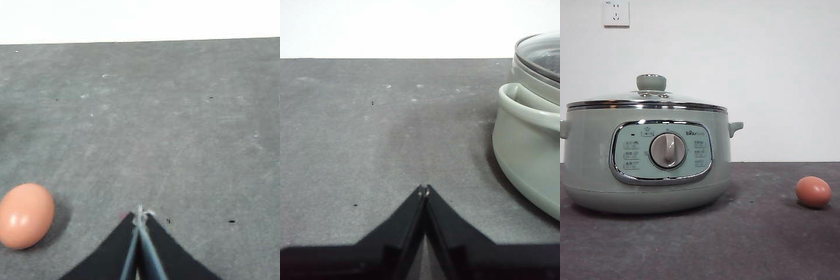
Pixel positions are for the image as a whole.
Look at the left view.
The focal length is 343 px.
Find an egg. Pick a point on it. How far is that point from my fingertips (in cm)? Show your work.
Where the fingertips would meet: pixel (142, 219), depth: about 13.4 cm
Egg: pixel (24, 216), depth: about 25.9 cm
Forward = object depth - fingertip depth = 25.9 - 13.4 = 12.5 cm
Right of the fingertips: about -8.9 cm
Down from the fingertips: about 2.2 cm
Total distance = sqrt(forward^2 + right^2 + down^2) = sqrt(12.5^2 + (-8.9)^2 + 2.2^2) = 15.5 cm
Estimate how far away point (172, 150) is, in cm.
38.0
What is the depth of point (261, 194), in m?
0.312
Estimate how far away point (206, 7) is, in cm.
67.4
